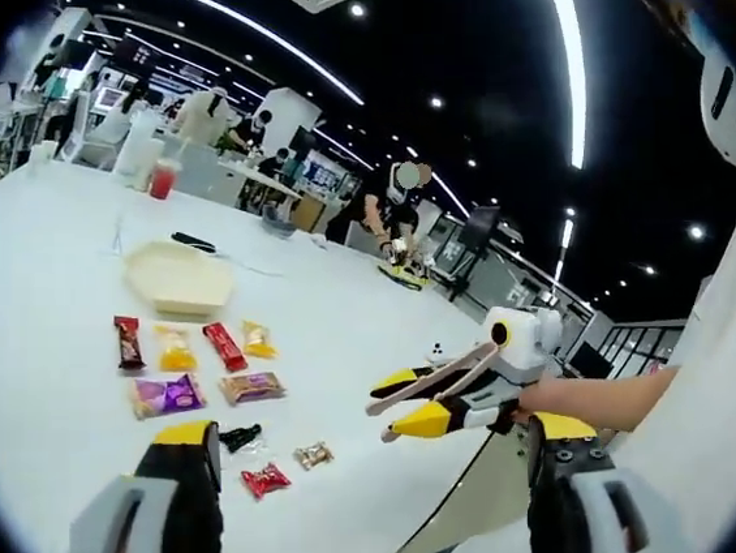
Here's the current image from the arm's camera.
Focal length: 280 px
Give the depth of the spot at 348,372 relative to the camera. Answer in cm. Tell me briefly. 46.7 centimetres, roughly.
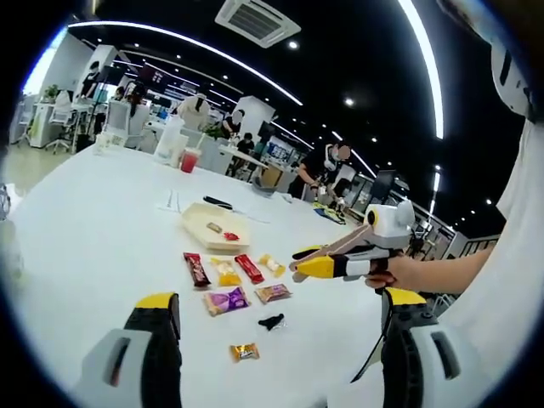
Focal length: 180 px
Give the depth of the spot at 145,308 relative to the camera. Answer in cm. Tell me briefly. 6.8 centimetres, roughly.
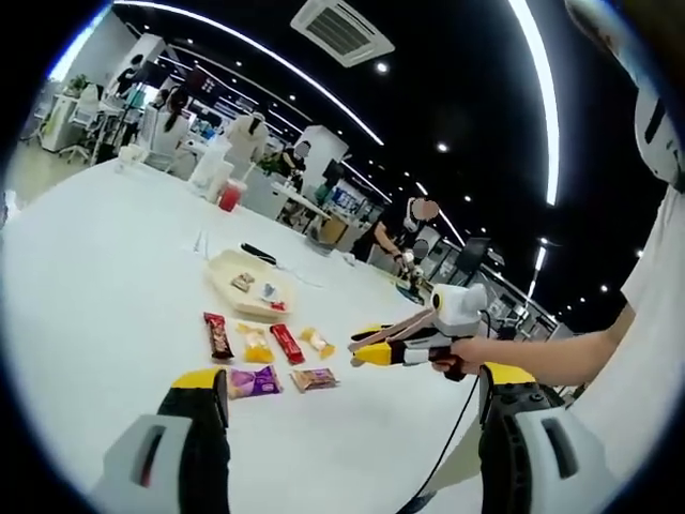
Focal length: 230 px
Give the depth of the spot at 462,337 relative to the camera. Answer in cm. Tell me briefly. 29.0 centimetres, roughly.
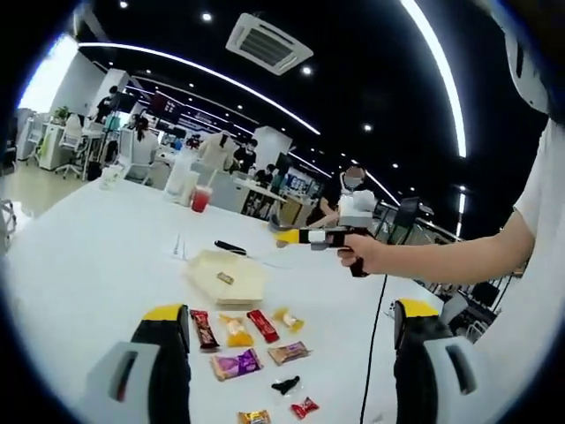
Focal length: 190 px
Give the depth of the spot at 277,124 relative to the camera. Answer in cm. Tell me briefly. 543.1 centimetres, roughly.
